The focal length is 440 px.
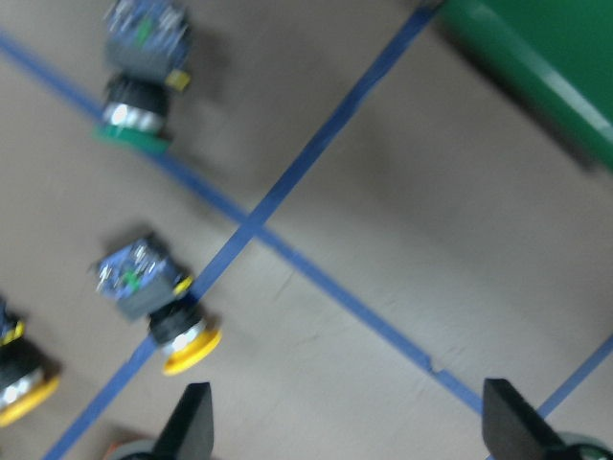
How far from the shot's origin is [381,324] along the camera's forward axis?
0.948 feet

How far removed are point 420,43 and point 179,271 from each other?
0.193 meters

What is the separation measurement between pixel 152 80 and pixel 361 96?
0.115 metres

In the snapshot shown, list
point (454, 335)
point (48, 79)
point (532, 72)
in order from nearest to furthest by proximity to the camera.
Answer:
1. point (532, 72)
2. point (48, 79)
3. point (454, 335)

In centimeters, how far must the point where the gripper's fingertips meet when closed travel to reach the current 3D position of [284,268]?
12.5

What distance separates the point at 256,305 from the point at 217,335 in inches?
1.26

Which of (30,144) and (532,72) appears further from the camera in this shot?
(30,144)

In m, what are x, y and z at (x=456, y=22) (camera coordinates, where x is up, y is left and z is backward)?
(0.093, -0.065, -0.196)

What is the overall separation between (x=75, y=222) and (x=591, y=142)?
0.918 feet

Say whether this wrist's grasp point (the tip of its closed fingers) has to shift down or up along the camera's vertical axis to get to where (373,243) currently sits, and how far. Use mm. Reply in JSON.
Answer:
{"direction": "up", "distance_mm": 50}

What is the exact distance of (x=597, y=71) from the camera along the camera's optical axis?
0.194m

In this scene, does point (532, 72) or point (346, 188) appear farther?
point (346, 188)

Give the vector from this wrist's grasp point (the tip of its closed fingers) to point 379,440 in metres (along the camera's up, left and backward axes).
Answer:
(-0.086, -0.036, -0.146)

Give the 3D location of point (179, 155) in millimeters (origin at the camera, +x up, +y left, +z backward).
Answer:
(45, 76, -261)

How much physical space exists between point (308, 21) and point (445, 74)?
0.278ft

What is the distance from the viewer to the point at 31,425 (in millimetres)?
289

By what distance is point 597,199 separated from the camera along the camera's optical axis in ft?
0.917

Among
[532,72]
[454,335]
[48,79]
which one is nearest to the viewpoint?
[532,72]

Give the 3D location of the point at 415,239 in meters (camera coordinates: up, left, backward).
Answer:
(-0.005, -0.067, -0.279)

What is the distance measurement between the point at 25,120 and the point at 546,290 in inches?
13.20

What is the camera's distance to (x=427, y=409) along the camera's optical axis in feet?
0.995

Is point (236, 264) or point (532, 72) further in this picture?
point (236, 264)

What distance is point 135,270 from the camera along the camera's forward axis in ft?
0.805

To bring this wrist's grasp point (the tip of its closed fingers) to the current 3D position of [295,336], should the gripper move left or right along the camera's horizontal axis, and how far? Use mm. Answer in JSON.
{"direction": "left", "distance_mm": 21}

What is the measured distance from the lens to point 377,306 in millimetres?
286

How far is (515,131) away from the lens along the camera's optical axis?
268 mm

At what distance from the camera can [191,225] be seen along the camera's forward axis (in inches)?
10.61
